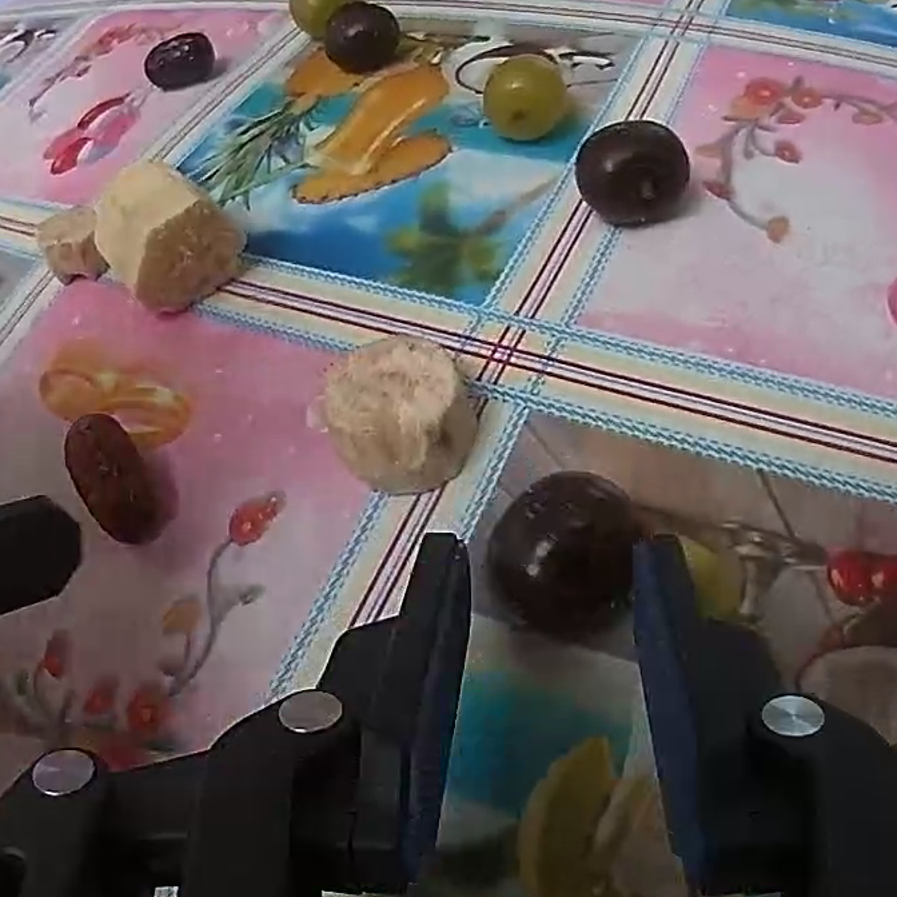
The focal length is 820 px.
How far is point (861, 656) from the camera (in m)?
0.128
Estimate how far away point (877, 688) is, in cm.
12.4
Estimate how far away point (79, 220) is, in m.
0.211
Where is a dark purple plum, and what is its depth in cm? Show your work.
Location: (562, 551)
Endpoints: (534, 633), (595, 475)
Size in pixels = sqrt((595 - 534)^2 + (633 - 475)^2) = 169 px
True size: about 3.0 cm
Depth = focal length * true size / size in pixels = 820 * 3.0 / 169 = 14.6 cm
